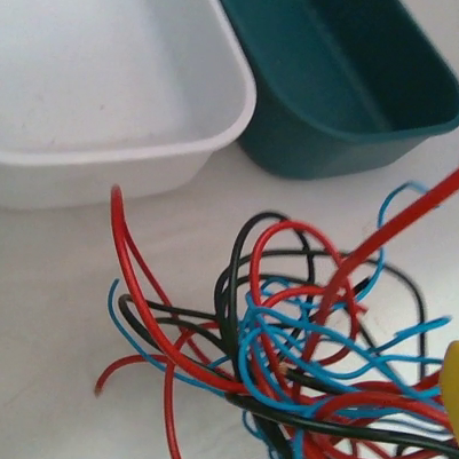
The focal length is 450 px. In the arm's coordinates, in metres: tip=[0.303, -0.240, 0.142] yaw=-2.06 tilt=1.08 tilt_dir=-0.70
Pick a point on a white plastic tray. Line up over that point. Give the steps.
White plastic tray: pixel (69, 142)
Where the gripper would land: (111, 435)
Gap right in the image ≈ -0.042 m
Gap up in the image ≈ 0.147 m
Image right, in the arm's axes = (cos(yaw), sin(yaw)) = (cos(-2.06), sin(-2.06)) = (-0.470, -0.883)
Image up, in the arm's axes = (-sin(yaw), cos(yaw)) = (0.883, -0.470)
Move = gap right * image right + gap up * image up = -0.042 * (-0.470, -0.883) + 0.147 * (0.883, -0.470) = (0.150, -0.032) m
Goal = tip + move = (0.303, -0.240) + (0.150, -0.032) = (0.453, -0.272) m
Distance to move = sqrt(0.150^2 + (-0.032)^2) = 0.153 m
Lined up before moving (within 0.02 m)? 0.153 >= 0.02, so no
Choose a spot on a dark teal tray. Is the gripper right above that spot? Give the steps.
Dark teal tray: pixel (355, 108)
Where the gripper would land: (111, 435)
Gap right in the image ≈ 0.167 m
Gap up in the image ≈ 0.239 m
Image right, in the arm's axes = (cos(yaw), sin(yaw)) = (cos(-2.06), sin(-2.06)) = (-0.470, -0.883)
Image up, in the arm's axes = (-sin(yaw), cos(yaw)) = (0.883, -0.470)
Move = gap right * image right + gap up * image up = 0.167 * (-0.470, -0.883) + 0.239 * (0.883, -0.470) = (0.133, -0.260) m
Goal = tip + move = (0.303, -0.240) + (0.133, -0.260) = (0.436, -0.500) m
Distance to move = sqrt(0.133^2 + (-0.260)^2) = 0.292 m
Lined up (within 0.02 m)? 0.292 >= 0.02, so no
